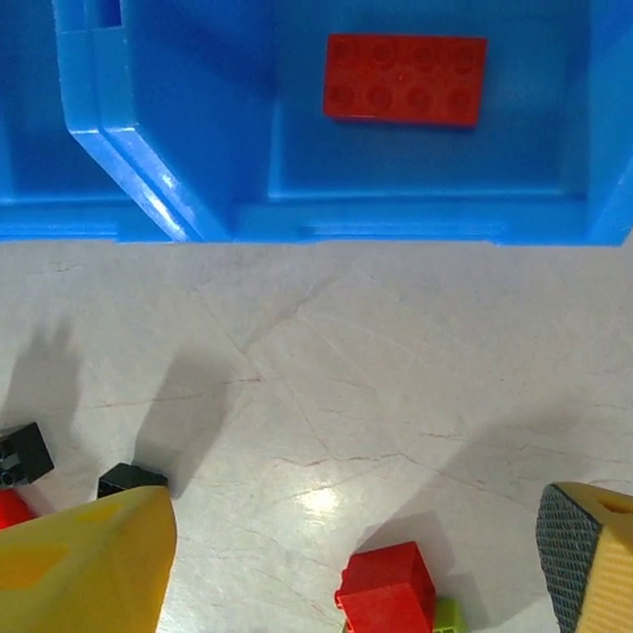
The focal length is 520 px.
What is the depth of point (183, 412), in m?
0.288
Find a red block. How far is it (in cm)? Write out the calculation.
Pixel: (383, 78)
Opposite edges: (326, 74), (483, 83)
Span in the image = sqrt((483 - 326)^2 + (83 - 74)^2) = 157 px
Physical span: about 6.4 cm
Distance from the camera = focal length * physical span / span in the image = 520 * 6.4 / 157 = 21.2 cm
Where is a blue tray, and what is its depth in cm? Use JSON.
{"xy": [189, 98], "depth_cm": 16.7}
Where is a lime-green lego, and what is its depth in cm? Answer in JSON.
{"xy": [447, 607], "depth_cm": 27.0}
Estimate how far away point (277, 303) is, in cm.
26.3
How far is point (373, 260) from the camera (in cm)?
24.8
